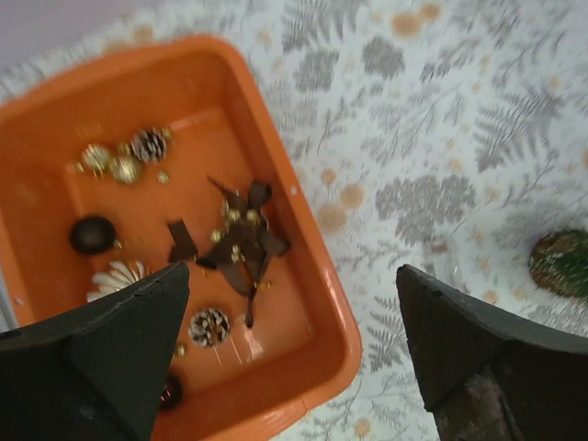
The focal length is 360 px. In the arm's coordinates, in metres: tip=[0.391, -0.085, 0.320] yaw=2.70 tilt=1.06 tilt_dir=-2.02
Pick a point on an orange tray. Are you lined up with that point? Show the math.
Orange tray: pixel (250, 386)
Going straight down, the gripper lands at: (289, 285)
Error right in the image ≈ -0.040 m
Error up in the image ≈ -0.106 m
Image right, in the arm's axes = (cos(yaw), sin(yaw)) = (cos(2.70), sin(2.70)) = (-0.904, 0.427)
Image up, in the arm's axes = (-sin(yaw), cos(yaw)) = (-0.427, -0.904)
Move = error right × image right + error up × image up = -0.040 × (-0.904, 0.427) + (-0.106) × (-0.427, -0.904) = (0.081, 0.079) m
Target = tip + move = (0.391, -0.085) + (0.081, 0.079) = (0.472, -0.006) m
Length of the move = √(0.081² + 0.079²) = 0.113 m
Lined up (within 0.02 m)? 0.113 ≥ 0.02, so no
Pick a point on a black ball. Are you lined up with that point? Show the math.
Black ball: pixel (93, 234)
Going straight down, the gripper lands at: (289, 285)
Error right in the image ≈ -0.216 m
Error up in the image ≈ 0.050 m
Image right, in the arm's axes = (cos(yaw), sin(yaw)) = (cos(2.70), sin(2.70)) = (-0.904, 0.427)
Image up, in the arm's axes = (-sin(yaw), cos(yaw)) = (-0.427, -0.904)
Move = error right × image right + error up × image up = -0.216 × (-0.904, 0.427) + 0.050 × (-0.427, -0.904) = (0.174, -0.137) m
Target = tip + move = (0.391, -0.085) + (0.174, -0.137) = (0.565, -0.222) m
Length of the move = √(0.174² + (-0.137)²) = 0.221 m
Lined up (within 0.02 m)? 0.221 ≥ 0.02, so no
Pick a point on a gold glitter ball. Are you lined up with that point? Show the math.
Gold glitter ball: pixel (125, 169)
Going straight down, the gripper lands at: (289, 285)
Error right in the image ≈ -0.194 m
Error up in the image ≈ 0.130 m
Image right, in the arm's axes = (cos(yaw), sin(yaw)) = (cos(2.70), sin(2.70)) = (-0.904, 0.427)
Image up, in the arm's axes = (-sin(yaw), cos(yaw)) = (-0.427, -0.904)
Move = error right × image right + error up × image up = -0.194 × (-0.904, 0.427) + 0.130 × (-0.427, -0.904) = (0.120, -0.200) m
Target = tip + move = (0.391, -0.085) + (0.120, -0.200) = (0.511, -0.285) m
Length of the move = √(0.120² + (-0.200)²) = 0.233 m
Lined up (within 0.02 m)? 0.233 ≥ 0.02, so no
